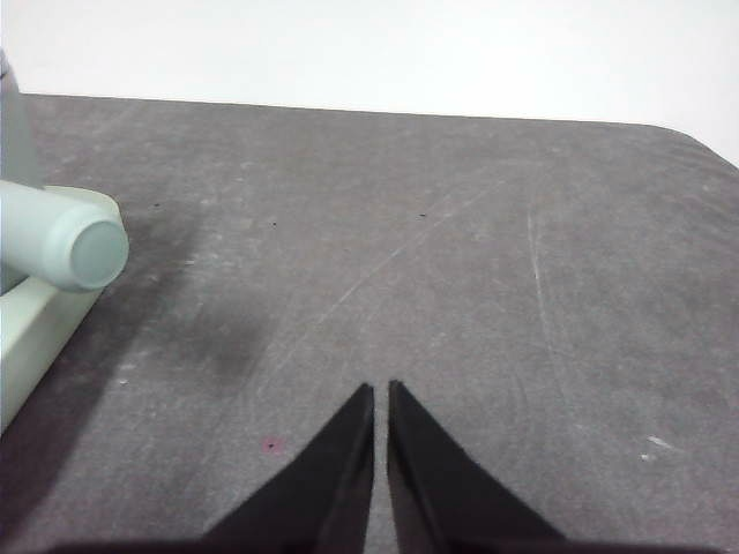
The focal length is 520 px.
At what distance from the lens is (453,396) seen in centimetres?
27.7

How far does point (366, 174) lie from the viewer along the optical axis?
1.655ft

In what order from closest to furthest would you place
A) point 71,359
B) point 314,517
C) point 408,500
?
point 314,517
point 408,500
point 71,359

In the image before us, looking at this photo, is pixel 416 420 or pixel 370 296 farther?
pixel 370 296

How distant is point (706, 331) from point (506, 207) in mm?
188

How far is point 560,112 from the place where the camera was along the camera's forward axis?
0.666 metres

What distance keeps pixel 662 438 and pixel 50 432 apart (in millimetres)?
295

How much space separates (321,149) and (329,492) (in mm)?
507

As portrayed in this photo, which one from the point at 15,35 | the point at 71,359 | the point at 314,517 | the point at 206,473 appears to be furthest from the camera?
the point at 15,35

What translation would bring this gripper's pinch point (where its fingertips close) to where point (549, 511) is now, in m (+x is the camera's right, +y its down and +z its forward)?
(0.072, 0.072, 0.102)

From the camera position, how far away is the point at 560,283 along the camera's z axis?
1.213 feet

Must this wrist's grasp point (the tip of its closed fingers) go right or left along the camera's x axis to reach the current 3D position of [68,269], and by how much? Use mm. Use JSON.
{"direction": "left", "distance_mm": 102}

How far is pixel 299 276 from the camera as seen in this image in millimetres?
359

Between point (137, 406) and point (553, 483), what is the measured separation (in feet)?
0.662

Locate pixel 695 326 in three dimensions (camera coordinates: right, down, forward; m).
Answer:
(0.204, 0.033, 0.337)

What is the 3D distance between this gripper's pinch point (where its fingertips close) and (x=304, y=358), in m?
0.177

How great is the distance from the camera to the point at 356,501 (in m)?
0.091

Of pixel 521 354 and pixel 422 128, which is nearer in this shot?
pixel 521 354

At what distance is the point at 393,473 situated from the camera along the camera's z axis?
111 mm

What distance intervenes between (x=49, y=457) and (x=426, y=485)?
0.734 feet

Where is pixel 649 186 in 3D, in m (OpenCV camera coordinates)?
(0.267, -0.088, 0.517)

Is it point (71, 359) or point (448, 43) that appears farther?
point (448, 43)

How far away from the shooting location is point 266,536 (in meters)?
0.067

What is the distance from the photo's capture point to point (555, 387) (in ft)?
0.939

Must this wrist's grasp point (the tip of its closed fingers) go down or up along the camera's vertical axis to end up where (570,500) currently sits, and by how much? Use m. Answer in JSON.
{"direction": "down", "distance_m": 0.069}

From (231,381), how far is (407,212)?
0.225 m

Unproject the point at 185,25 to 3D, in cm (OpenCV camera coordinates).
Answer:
(-22.9, -29.6, 61.9)
